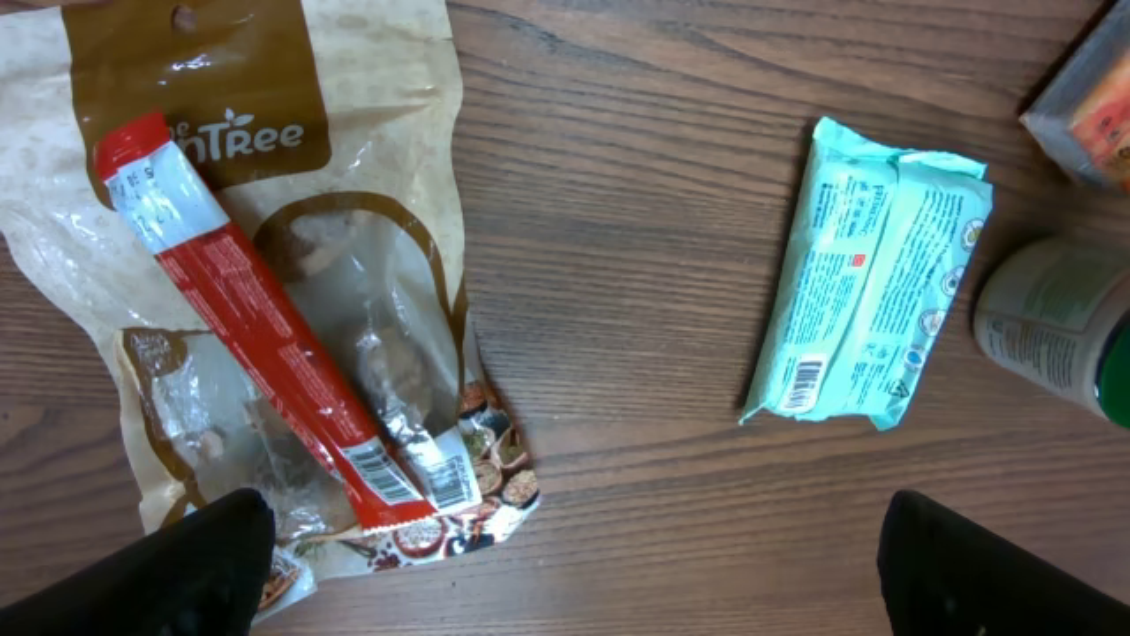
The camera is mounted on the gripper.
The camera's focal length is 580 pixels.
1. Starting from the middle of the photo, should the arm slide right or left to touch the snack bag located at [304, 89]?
left
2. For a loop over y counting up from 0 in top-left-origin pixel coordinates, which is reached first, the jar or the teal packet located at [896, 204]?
the teal packet
